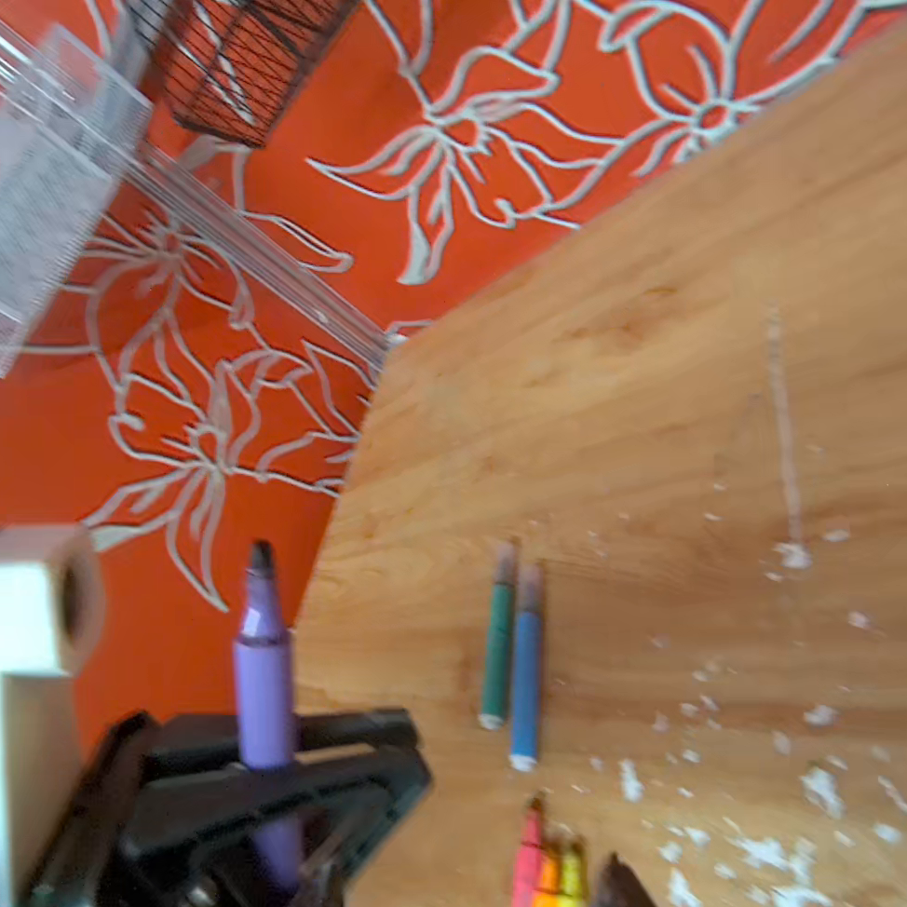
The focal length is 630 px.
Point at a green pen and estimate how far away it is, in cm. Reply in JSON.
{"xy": [494, 700], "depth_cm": 42.2}
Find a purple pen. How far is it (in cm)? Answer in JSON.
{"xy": [263, 642], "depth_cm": 16.9}
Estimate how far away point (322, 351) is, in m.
0.859
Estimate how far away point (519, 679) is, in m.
0.411
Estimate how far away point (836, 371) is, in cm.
34.6
